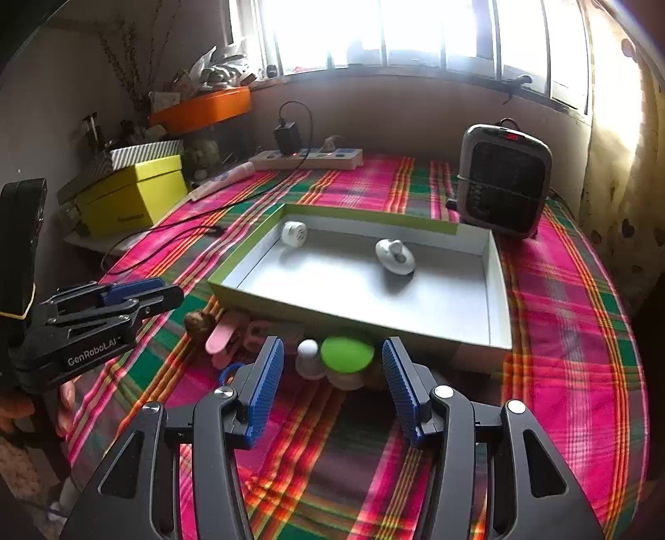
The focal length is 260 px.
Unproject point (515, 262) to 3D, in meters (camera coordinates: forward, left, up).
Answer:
(0.238, -0.212, 0.019)

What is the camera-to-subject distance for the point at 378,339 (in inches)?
6.46

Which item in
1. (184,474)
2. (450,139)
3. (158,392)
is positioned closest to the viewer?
(184,474)

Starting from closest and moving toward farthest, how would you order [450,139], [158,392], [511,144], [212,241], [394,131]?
[158,392] → [511,144] → [212,241] → [450,139] → [394,131]

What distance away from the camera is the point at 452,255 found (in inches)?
9.93

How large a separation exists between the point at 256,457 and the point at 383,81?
0.69 meters

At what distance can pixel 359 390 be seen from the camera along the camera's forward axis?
16.4cm

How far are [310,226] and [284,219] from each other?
33mm

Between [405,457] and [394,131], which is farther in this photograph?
[394,131]

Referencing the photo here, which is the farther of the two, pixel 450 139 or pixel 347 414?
pixel 450 139

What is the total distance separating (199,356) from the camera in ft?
0.63

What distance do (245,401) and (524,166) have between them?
0.32 m

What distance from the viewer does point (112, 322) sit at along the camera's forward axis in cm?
9.9

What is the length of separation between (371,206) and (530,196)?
0.22 meters

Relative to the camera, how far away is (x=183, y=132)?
1.558 feet

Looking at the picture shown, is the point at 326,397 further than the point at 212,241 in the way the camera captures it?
No

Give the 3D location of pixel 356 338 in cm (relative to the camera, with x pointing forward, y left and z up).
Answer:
(16.0, -1.7, -3.8)

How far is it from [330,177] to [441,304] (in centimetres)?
32.8

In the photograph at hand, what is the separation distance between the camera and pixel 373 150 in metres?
0.57

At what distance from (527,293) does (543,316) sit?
0.03m

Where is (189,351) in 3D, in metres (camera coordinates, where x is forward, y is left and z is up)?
(0.198, 0.126, -0.065)

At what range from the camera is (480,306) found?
0.20m

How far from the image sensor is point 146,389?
0.17 meters
